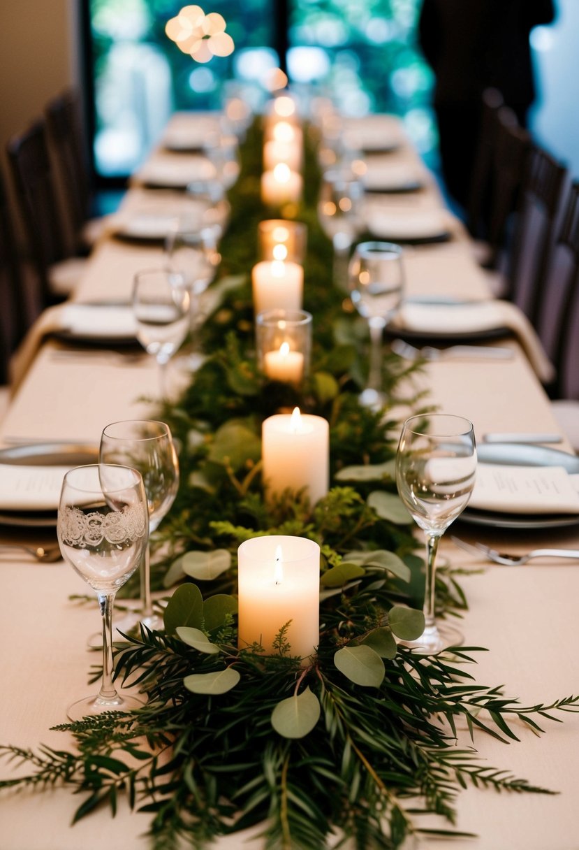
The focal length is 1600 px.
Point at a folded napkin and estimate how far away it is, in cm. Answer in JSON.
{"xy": [475, 323], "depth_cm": 243.7}
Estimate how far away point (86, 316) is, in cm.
244.3
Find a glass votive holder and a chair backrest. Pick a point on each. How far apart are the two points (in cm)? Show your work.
Glass votive holder: pixel (283, 344), depth ≈ 184.7 cm
Chair backrest: pixel (38, 200), depth ≈ 339.4 cm
Difference across the image ≈ 65.3 cm
Depth difference = 339.4 − 184.7 = 154.7 cm
Straight-line distance = √(difference across the image² + depth difference²) = √(65.3² + 154.7²) = 167.9 cm
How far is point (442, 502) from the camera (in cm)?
153.0
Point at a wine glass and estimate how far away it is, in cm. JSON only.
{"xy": [103, 553], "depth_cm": 141.5}
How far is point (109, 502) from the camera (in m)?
1.43
